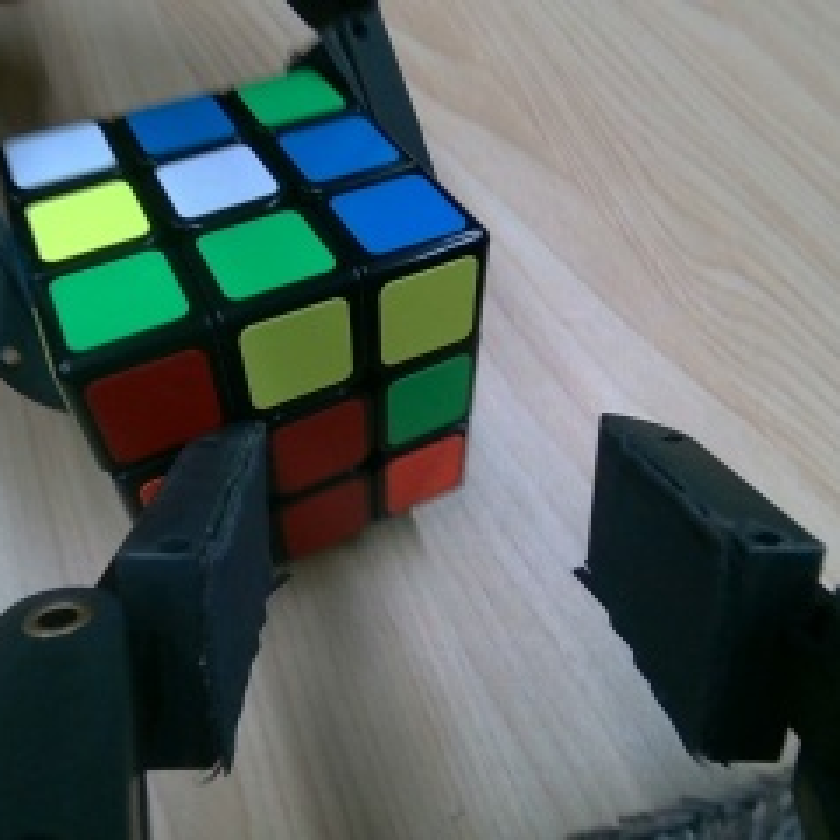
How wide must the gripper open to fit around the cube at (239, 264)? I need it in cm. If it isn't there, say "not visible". 4.8cm
